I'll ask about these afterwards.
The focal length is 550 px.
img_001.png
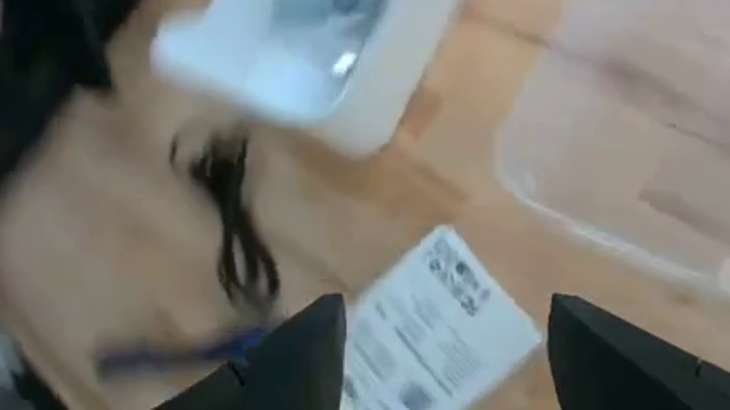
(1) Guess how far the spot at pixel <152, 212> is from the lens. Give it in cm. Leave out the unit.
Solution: 41.5
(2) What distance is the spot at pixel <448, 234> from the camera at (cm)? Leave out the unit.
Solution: 30.1
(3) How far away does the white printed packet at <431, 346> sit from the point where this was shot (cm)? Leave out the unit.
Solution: 28.3
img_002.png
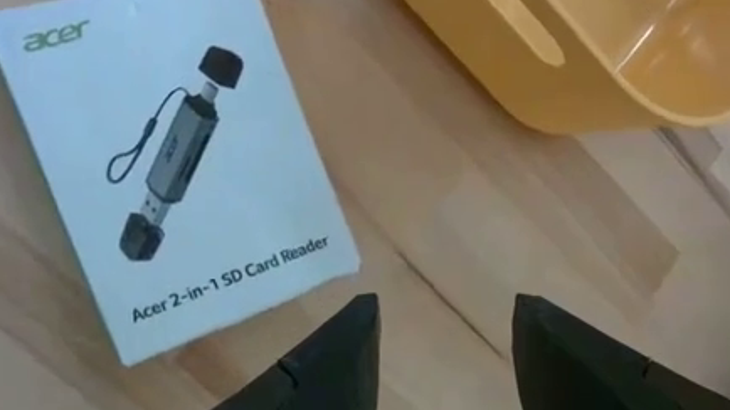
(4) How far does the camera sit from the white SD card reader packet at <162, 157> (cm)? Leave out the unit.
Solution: 18.6
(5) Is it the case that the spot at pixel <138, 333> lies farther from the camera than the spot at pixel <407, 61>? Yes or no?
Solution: No
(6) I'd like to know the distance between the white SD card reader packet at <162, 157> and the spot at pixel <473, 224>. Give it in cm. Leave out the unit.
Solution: 12.0
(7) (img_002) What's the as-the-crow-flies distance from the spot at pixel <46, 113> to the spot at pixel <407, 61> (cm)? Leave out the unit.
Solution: 12.9
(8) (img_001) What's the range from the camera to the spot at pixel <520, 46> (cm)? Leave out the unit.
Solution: 33.9
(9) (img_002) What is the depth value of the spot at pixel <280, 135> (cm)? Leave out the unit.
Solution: 19.7
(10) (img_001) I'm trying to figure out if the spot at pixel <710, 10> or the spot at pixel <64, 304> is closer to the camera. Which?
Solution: spot at pixel <710, 10>
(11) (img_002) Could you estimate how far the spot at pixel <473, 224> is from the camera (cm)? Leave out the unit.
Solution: 22.4
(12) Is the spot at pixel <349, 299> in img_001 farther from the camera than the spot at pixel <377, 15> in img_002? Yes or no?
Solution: Yes
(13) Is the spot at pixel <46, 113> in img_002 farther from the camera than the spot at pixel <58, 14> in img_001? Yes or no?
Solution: No
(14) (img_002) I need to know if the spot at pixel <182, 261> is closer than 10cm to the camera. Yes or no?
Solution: No
